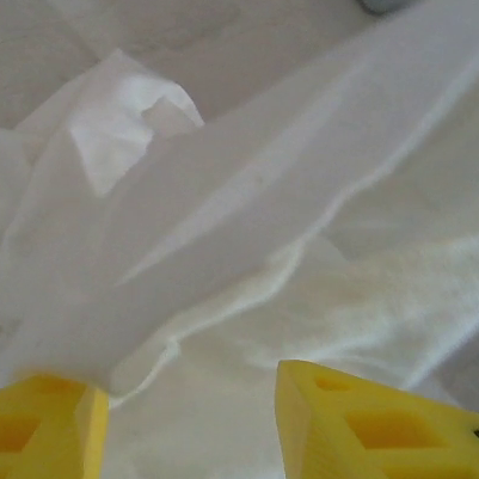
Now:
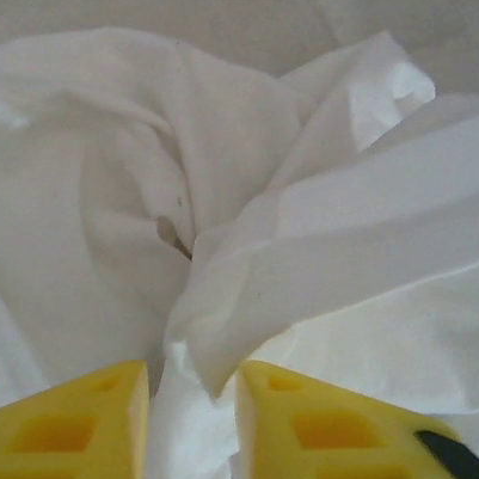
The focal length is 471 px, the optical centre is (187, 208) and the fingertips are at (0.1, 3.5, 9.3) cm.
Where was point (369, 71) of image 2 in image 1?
[94, 97]
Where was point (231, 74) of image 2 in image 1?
out of view
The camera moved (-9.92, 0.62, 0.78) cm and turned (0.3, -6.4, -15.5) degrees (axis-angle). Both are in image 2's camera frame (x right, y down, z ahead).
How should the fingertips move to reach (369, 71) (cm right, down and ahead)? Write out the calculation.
In image 1: (94, 97)
Lens distortion: small
Without the rotation = (94, 97) rotated by (-0.3, 6.4, 15.5) degrees = (179, 87)
Parallax in x = 179 - 369 = -190 px
Pixels from centre = 179 - 187 = -8 px
Depth = (focal length × move right - pixels from centre × move ahead) / parallax = (471 × (-9.92) - (-8) × 0.78) / (-190) = (-4672.32 - (-6.24)) / (-190) = -4666.08 / (-190) = 24.6 cm
Right of the camera = (x - centre x) × depth / focal length = (369 - 187) × 24.6 / 471 = 9.5 cm
Down from the camera = (y - centre y) × depth / focal length = (71 - 208) × 24.6 / 471 = -7.2 cm
Offset = (right, down, depth) - fingertips = (9.5, -7.2, 24.6) - (0.1, 3.5, 9.3) = (9.4, -10.7, 15.3) cm
Between the fingers? no
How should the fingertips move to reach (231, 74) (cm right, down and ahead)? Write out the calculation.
In image 1: out of view, so can't triangulate
Depth ≈ 23.6 cm
Right of the camera = (x - centre x) × depth / focal length = (231 - 187) × 23.6 / 471 = 2.2 cm
Down from the camera = (y - centre y) × depth / focal length = (74 - 208) × 23.6 / 471 = -6.7 cm
Offset = (right, down, depth) - fingertips = (2.2, -6.7, 23.6) - (0.1, 3.5, 9.3) = (2.1, -10.2, 14.3) cm
Between the fingers? no
